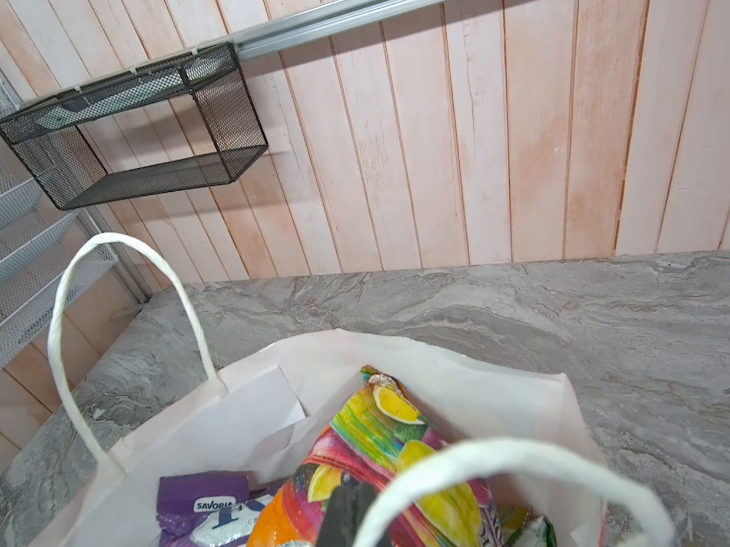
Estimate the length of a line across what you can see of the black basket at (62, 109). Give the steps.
True span ≈ 33.9 cm
Opposite edges: (29, 170), (252, 104)
Apparent span = √((252 − 29)² + (170 − 104)²) = 233 px
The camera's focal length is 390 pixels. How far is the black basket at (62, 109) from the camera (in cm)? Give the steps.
Depth = focal length × true span / apparent span = 390 × 33.9 / 233 = 56.7 cm
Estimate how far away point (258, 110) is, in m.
0.596
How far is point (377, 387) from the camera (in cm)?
21.6
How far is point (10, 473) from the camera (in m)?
0.583
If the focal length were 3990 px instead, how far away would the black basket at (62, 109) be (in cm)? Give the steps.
Depth = focal length × true span / apparent span = 3990 × 33.9 / 233 = 580.5 cm
